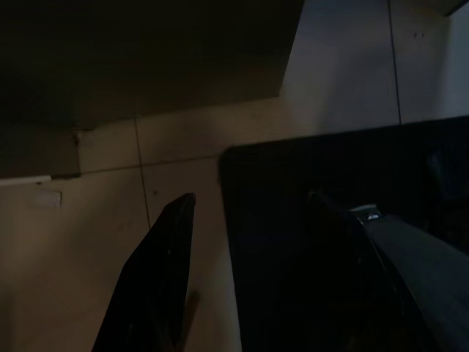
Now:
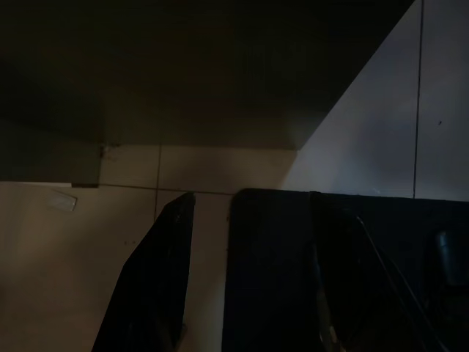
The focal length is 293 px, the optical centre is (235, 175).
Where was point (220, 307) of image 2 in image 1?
[229, 269]
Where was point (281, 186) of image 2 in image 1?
[267, 137]
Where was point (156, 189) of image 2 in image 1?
[140, 166]
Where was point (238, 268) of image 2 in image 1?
[239, 228]
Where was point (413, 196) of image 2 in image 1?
[400, 122]
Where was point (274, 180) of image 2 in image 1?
[258, 132]
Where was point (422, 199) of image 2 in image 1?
[409, 123]
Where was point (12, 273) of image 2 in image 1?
[16, 280]
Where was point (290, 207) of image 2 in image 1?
[279, 157]
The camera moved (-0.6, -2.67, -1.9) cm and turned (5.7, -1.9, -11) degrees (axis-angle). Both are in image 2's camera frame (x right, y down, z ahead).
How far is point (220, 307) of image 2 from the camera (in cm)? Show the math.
Match in image 1: (229, 269)
Lens distortion: small
Corrected for the turn = (229, 269) rotated by (-5.7, 1.9, 11) degrees = (217, 300)
Parallax in y = 300 - 307 = -7 px, too small to triangulate
Depth by eye ≈ 67.0 cm
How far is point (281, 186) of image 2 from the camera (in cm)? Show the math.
Match in image 1: (267, 137)
Lens distortion: small
Corrected for the turn = (267, 137) rotated by (-5.7, 1.9, 11) degrees = (280, 174)
Parallax in y = 174 - 186 = -12 px
Pixels from centre = 174 - 175 = -1 px
Depth = (focal length × move down - pixels from centre × move ahead) / parallax = (293 × (-2.67) - (-1) × (-1.9)) / (-12) = (-782.31 - 1.9) / (-12) = -784.21 / (-12) = 65.4 cm
